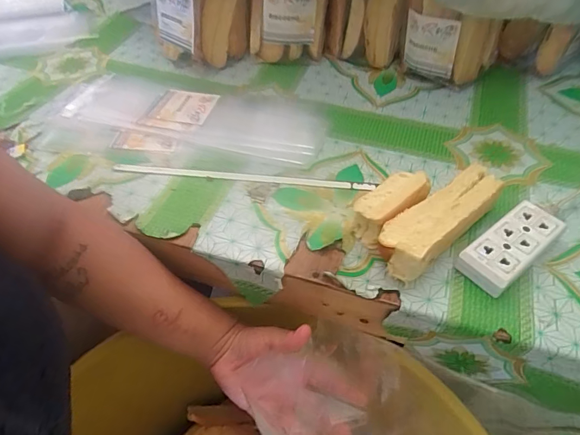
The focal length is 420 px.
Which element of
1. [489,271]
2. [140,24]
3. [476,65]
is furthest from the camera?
[140,24]

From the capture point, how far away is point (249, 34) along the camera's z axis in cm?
59.0

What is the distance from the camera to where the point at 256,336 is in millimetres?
398

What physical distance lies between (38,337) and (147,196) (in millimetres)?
209

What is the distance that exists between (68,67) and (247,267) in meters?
0.443

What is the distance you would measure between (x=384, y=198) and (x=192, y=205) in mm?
187

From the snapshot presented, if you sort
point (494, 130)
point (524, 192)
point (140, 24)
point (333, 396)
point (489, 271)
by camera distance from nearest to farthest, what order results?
point (489, 271) → point (333, 396) → point (524, 192) → point (494, 130) → point (140, 24)

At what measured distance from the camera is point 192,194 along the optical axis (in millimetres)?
433

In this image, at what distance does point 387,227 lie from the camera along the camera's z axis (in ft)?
1.172

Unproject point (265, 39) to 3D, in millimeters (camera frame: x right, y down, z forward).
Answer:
(-35, -248, 588)

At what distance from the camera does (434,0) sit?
48.0cm

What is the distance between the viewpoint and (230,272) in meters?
0.388

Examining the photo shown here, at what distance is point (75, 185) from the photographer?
0.436 meters

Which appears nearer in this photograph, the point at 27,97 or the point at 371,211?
the point at 371,211

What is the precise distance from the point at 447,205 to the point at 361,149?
0.472ft

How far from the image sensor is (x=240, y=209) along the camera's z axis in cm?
41.8

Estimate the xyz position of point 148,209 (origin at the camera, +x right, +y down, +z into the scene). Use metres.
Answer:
(-0.140, -0.008, 0.418)

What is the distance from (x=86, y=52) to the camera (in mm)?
624

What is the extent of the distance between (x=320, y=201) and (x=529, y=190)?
21.9 cm

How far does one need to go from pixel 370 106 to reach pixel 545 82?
0.800 feet

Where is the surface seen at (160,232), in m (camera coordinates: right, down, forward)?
(-0.120, 0.014, 0.392)

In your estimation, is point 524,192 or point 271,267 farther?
point 524,192

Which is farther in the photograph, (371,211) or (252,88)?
(252,88)
